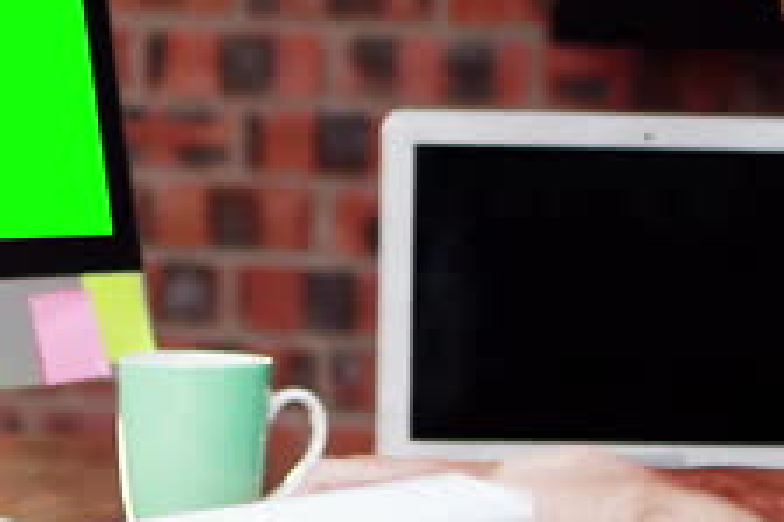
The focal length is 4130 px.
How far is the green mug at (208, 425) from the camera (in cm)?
215.1
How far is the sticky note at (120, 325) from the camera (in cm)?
231.7
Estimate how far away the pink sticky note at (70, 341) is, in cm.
228.3
